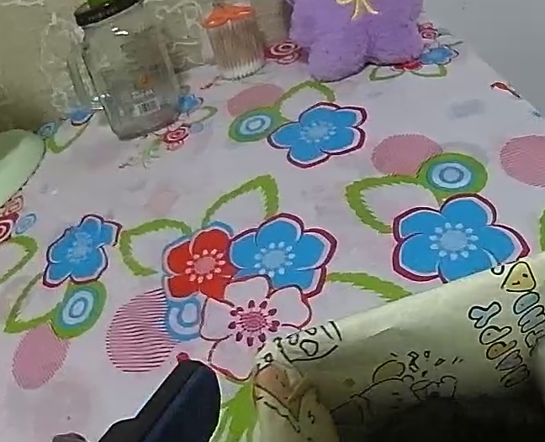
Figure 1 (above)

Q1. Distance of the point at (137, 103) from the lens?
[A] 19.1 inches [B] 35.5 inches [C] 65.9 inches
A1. [A]

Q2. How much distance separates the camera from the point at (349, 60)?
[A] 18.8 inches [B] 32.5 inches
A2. [A]

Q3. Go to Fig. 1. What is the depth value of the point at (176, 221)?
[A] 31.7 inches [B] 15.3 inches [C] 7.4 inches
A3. [B]

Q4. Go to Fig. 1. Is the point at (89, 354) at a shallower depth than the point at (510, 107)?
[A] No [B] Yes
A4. [B]

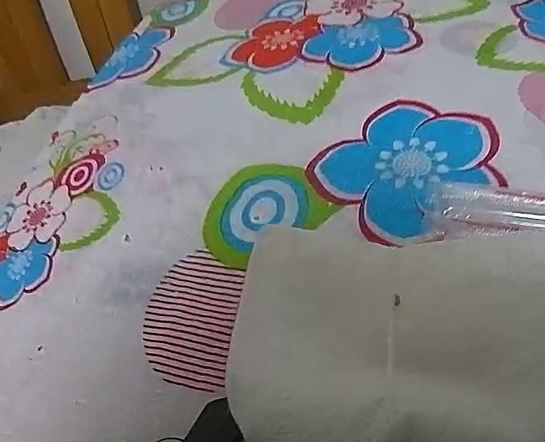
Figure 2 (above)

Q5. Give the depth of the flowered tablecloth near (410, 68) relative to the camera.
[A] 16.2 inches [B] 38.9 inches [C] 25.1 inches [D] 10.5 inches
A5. [D]

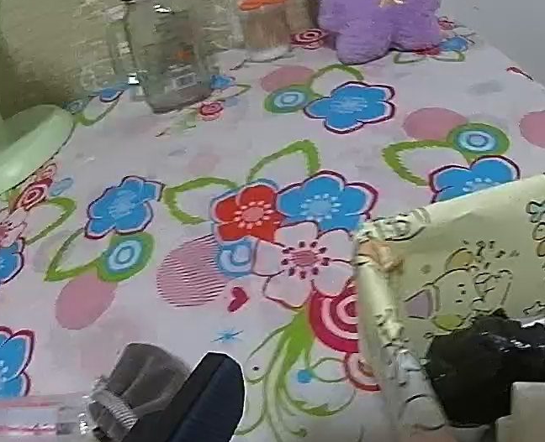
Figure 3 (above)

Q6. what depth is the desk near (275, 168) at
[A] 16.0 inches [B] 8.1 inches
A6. [A]

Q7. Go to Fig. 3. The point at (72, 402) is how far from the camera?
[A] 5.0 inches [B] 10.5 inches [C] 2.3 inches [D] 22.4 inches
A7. [B]

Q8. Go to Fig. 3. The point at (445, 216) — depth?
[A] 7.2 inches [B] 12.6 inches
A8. [A]

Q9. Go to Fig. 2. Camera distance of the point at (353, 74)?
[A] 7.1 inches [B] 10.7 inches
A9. [B]

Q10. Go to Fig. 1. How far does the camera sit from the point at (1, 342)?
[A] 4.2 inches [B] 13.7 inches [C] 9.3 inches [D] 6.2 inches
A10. [B]

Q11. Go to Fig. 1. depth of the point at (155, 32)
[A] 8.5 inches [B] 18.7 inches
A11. [B]

